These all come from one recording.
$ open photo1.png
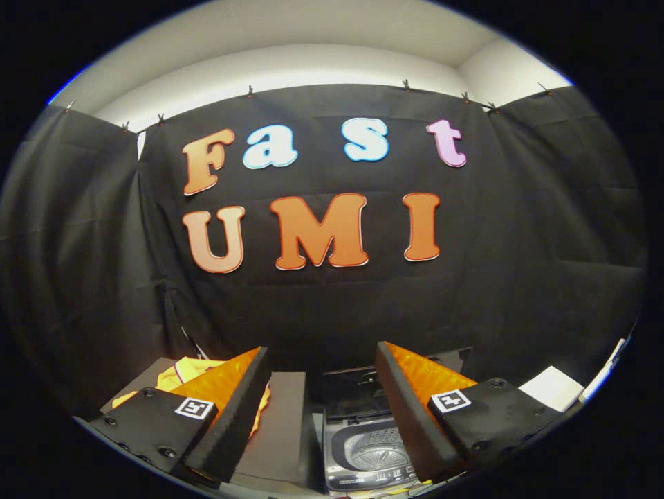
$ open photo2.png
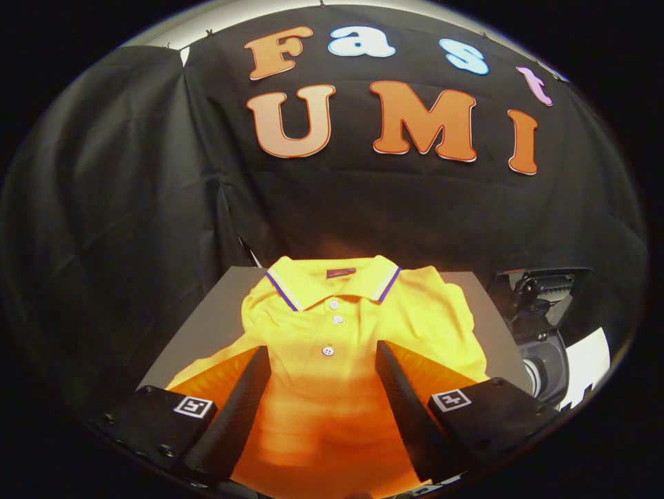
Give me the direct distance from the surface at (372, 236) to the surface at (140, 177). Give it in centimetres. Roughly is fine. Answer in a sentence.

The straight-line distance between the surface at (372, 236) and the surface at (140, 177) is 88 centimeters.

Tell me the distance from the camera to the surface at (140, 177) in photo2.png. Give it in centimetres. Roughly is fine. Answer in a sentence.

The distance from the camera to the surface at (140, 177) in photo2.png is 46 centimeters.

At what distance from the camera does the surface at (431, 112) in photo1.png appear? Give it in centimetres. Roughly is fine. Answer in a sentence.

The camera sees the surface at (431, 112) in photo1.png at a depth of 84 centimeters.

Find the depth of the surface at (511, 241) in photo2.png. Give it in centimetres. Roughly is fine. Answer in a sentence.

The distance from the camera to the surface at (511, 241) in photo2.png is 76 centimeters.

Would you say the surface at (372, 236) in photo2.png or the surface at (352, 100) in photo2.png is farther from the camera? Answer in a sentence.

Between the surface at (372, 236) in photo2.png and the surface at (352, 100) in photo2.png, the more distant from the lens is the surface at (372, 236) in photo2.png.

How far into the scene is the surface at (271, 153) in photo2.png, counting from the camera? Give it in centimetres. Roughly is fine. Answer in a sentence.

The camera sees the surface at (271, 153) in photo2.png at a depth of 72 centimeters.

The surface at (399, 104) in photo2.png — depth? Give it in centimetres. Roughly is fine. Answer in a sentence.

The surface at (399, 104) in photo2.png lies at roughly 56 centimeters from the camera.

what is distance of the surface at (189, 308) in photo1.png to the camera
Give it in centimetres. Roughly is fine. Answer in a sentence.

Measured from the camera, the surface at (189, 308) in photo1.png is 89 centimeters away.

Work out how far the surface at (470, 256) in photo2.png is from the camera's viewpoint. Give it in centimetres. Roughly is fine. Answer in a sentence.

From where the picture was taken, the surface at (470, 256) in photo2.png is about 85 centimeters away.

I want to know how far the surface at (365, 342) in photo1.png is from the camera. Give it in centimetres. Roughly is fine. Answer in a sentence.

From the lens, the surface at (365, 342) in photo1.png is about 94 centimeters away.

